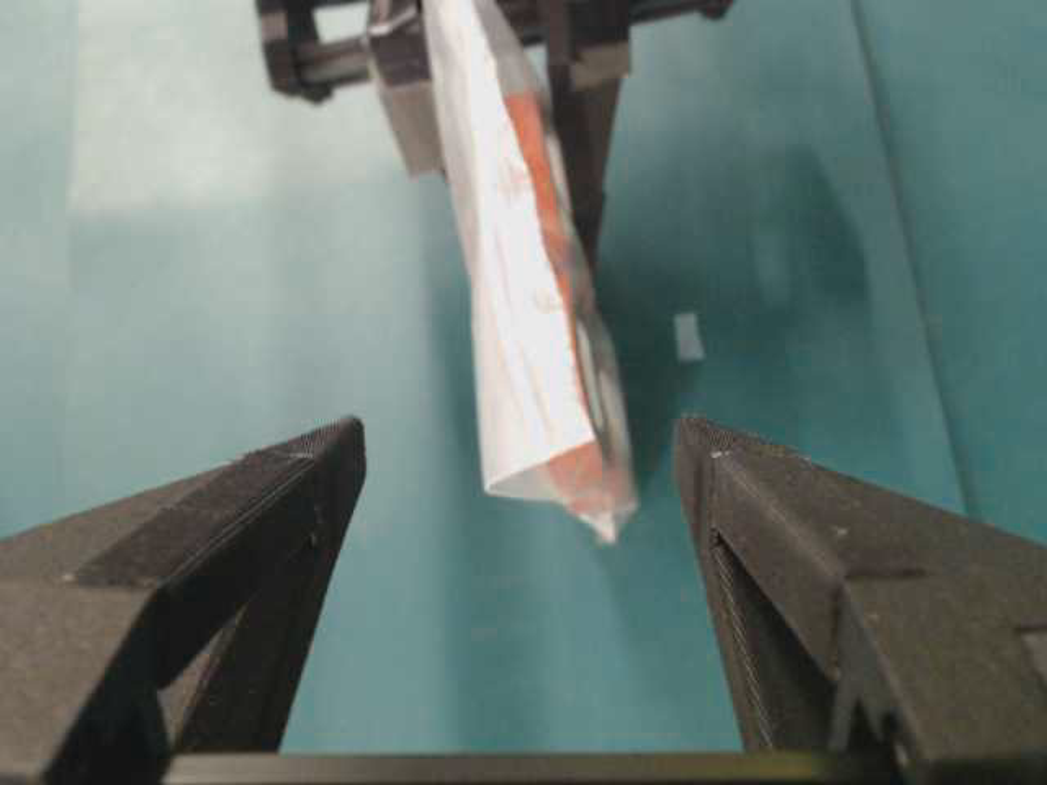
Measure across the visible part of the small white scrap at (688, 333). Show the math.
True size ~ 1.9 cm
Edge pixels: (686, 313), (691, 363)
Size in the image = sqrt((691 - 686)**2 + (363 - 313)**2) = 50 px
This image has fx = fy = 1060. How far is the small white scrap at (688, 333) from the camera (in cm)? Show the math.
Distance = focal length * true size / size in the image = 1060 * 1.9 / 50 = 40.3 cm
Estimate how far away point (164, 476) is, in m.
0.414
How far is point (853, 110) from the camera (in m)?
0.405
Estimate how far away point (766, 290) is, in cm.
39.2
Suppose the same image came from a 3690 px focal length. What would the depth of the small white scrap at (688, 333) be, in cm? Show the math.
Distance = focal length * true size / size in the image = 3690 * 1.9 / 50 = 140.2 cm
